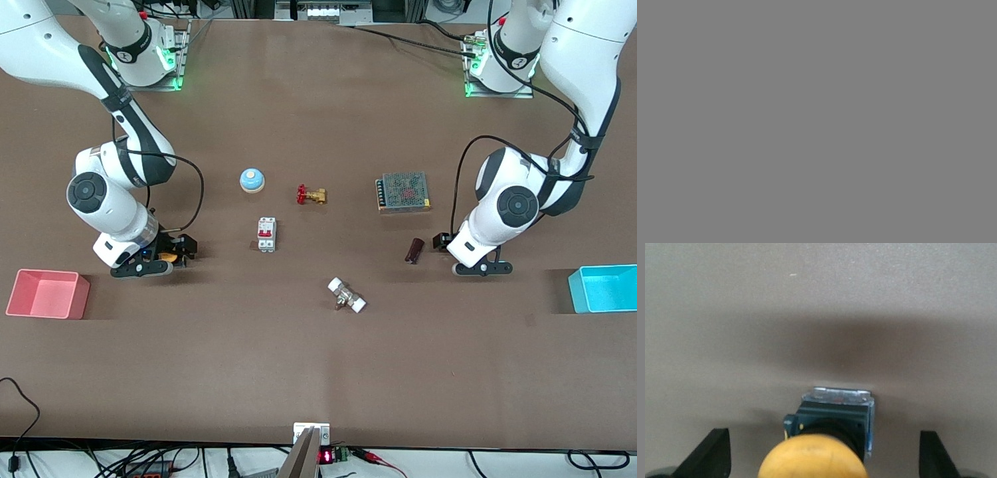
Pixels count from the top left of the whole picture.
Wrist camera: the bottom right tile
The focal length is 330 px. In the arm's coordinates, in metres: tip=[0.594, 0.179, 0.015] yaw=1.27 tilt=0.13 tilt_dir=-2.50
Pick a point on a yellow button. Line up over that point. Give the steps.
Yellow button: pixel (818, 476)
Going straight down, the gripper lands at: (828, 439)
Gap right in the picture ≈ 0.007 m, ignoring height (the point only appears left of the landing spot because of the viewpoint)
Gap up in the picture ≈ 0.012 m, ignoring height (the point only appears below the landing spot because of the viewpoint)
Picture right, in the arm's axes = (cos(yaw), sin(yaw)) = (cos(1.27), sin(1.27)) = (0.296, 0.955)
Picture up, in the arm's axes = (-sin(yaw), cos(yaw)) = (-0.955, 0.296)
Move = gap right × picture right + gap up × picture up = 0.007 × (0.296, 0.955) + 0.012 × (-0.955, 0.296) = (-0.009, 0.010) m
Goal = tip + move = (0.594, 0.179) + (-0.009, 0.010) = (0.585, 0.189) m
Length of the move = √((-0.009)² + 0.010²) = 0.013 m
Lined up already (within 0.02 m)? 0.013 < 0.02, so yes
